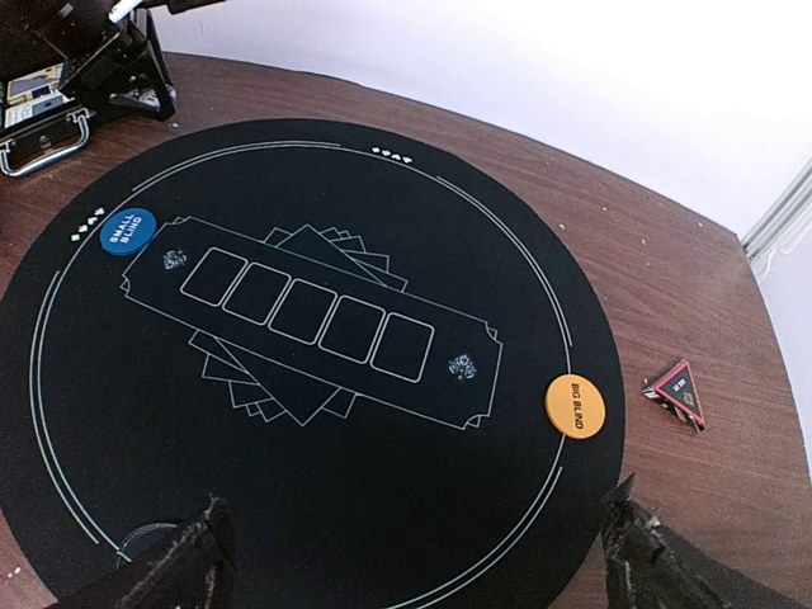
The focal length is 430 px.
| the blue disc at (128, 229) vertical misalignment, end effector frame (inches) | 1.0 up |
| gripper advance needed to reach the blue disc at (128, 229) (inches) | 8.6 |
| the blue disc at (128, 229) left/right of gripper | left |
